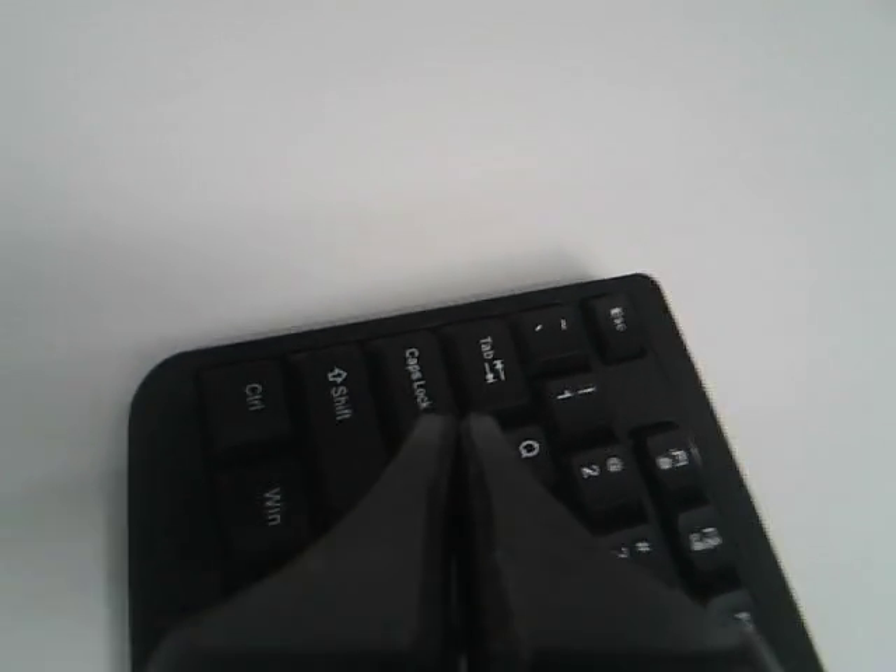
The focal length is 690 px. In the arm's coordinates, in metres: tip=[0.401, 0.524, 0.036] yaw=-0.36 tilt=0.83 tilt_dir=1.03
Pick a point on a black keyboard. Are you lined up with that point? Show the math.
Black keyboard: at (265, 503)
Where the gripper would land if lowered vertically: (408, 541)
Error right in the image ≈ -0.034 m
Error up in the image ≈ 0.004 m
Image right, in the arm's axes = (cos(yaw), sin(yaw)) = (cos(-0.36), sin(-0.36)) = (0.936, -0.352)
Image up, in the arm's axes = (-sin(yaw), cos(yaw)) = (0.352, 0.936)
Move = error right · image right + error up · image up = -0.034 · (0.936, -0.352) + 0.004 · (0.352, 0.936) = (-0.030, 0.016) m
New position = tip + move = (0.401, 0.524) + (-0.030, 0.016) = (0.371, 0.540) m
Length of the move = √((-0.030)² + 0.016²) = 0.034 m
Lined up (within 0.02 m)? 0.034 ≥ 0.02, so no
